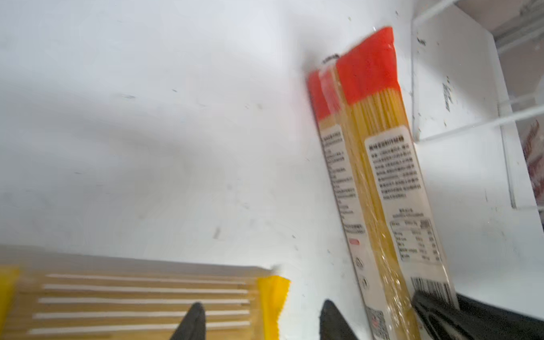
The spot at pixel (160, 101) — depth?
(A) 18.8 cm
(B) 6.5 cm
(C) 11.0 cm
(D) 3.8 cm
(A) 18.8 cm
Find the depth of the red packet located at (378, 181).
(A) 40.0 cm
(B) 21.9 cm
(B) 21.9 cm
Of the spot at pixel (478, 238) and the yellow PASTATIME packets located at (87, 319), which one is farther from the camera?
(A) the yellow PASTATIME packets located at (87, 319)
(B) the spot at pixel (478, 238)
(B) the spot at pixel (478, 238)
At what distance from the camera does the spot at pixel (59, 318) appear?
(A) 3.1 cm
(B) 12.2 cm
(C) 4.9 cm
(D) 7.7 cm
(B) 12.2 cm
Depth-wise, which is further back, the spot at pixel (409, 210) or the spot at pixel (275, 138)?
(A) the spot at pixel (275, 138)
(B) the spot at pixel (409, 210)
(A) the spot at pixel (275, 138)
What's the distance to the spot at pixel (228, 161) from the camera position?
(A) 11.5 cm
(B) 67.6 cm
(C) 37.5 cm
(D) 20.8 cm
(D) 20.8 cm
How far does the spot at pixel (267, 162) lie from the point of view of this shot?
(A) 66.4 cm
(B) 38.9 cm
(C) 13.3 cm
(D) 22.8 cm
(D) 22.8 cm
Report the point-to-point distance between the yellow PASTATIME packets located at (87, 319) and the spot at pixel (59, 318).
1.1 cm.
